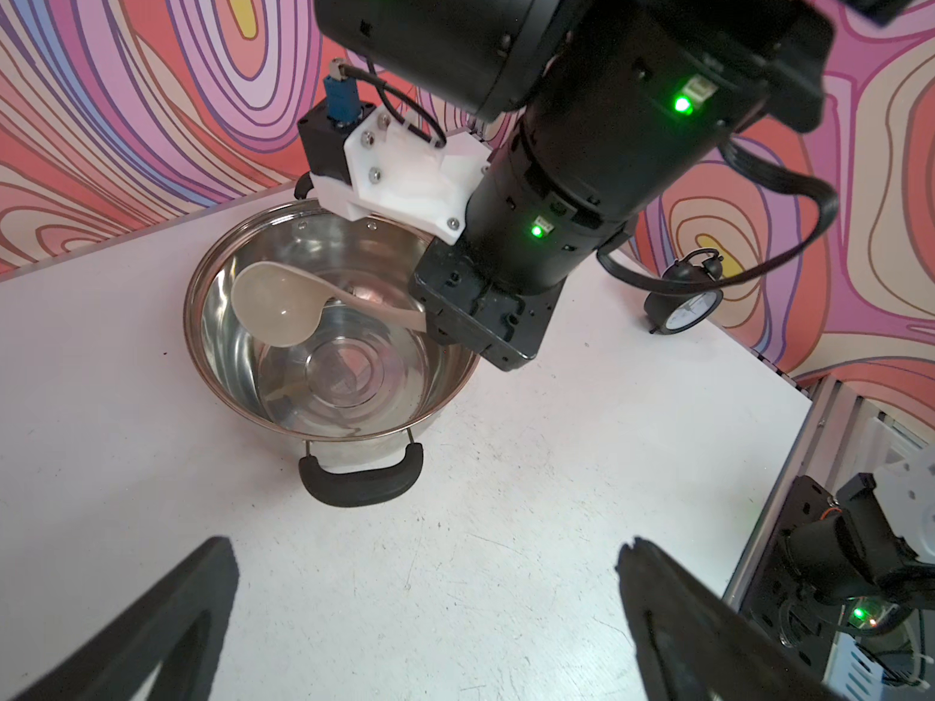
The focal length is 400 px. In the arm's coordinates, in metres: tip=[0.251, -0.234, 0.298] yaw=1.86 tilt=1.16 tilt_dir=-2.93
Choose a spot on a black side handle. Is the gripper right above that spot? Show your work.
Black side handle: at (364, 487)
Spot straight below the gripper: (366, 647)
Error right in the image ≈ -0.015 m
Error up in the image ≈ 0.072 m
Image right, in the arm's axes = (cos(yaw), sin(yaw)) = (cos(1.86), sin(1.86)) = (-0.285, 0.958)
Image up, in the arm's axes = (-sin(yaw), cos(yaw)) = (-0.958, -0.285)
Move = error right · image right + error up · image up = -0.015 · (-0.285, 0.958) + 0.072 · (-0.958, -0.285) = (-0.065, -0.035) m
New position = tip + move = (0.251, -0.234) + (-0.065, -0.035) = (0.186, -0.269) m
Distance to move = √((-0.065)² + (-0.035)²) = 0.074 m
Lined up (within 0.02 m)? 0.074 ≥ 0.02, so no
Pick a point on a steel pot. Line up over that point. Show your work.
Steel pot: at (340, 397)
Spot straight below the gripper: (366, 647)
Error right in the image ≈ -0.047 m
Error up in the image ≈ 0.202 m
Image right, in the arm's axes = (cos(yaw), sin(yaw)) = (cos(1.86), sin(1.86)) = (-0.285, 0.958)
Image up, in the arm's axes = (-sin(yaw), cos(yaw)) = (-0.958, -0.285)
Move = error right · image right + error up · image up = -0.047 · (-0.285, 0.958) + 0.202 · (-0.958, -0.285) = (-0.180, -0.103) m
New position = tip + move = (0.251, -0.234) + (-0.180, -0.103) = (0.071, -0.337) m
Distance to move = √((-0.180)² + (-0.103)²) = 0.207 m
Lined up before the move (within 0.02 m)? 0.207 ≥ 0.02, so no
